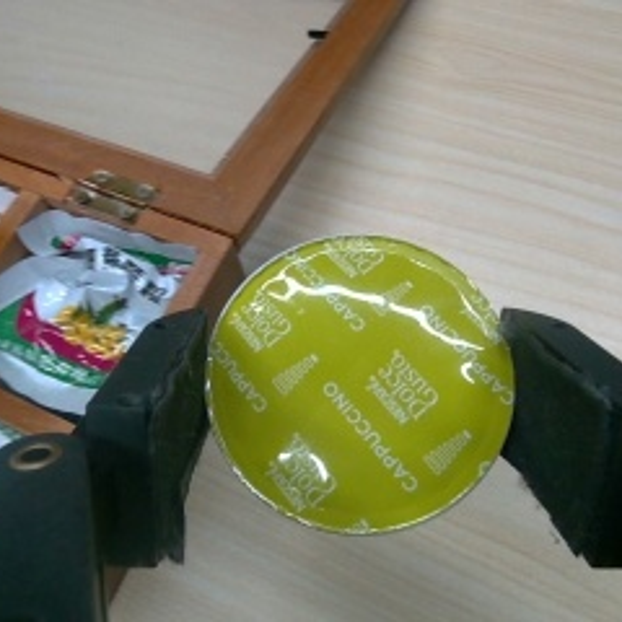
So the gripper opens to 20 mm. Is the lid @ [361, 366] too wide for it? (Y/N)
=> Y
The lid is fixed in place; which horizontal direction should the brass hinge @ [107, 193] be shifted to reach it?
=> right
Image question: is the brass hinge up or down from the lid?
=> up
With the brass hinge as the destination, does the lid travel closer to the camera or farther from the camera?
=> farther
